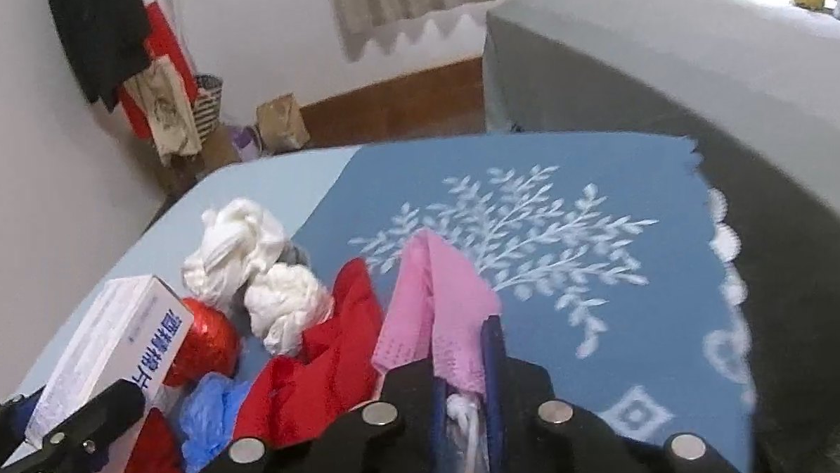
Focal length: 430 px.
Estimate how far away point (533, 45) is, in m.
1.162
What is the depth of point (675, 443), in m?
0.064
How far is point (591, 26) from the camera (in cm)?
94.9
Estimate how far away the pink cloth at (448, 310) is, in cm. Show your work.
True size: about 2.9 cm
Opposite edges: (392, 298), (485, 319)
Size in the image = sqrt((485 - 392)^2 + (319 - 298)^2) = 95 px
Distance from the camera = focal length * true size / size in the image = 430 * 2.9 / 95 = 13.1 cm
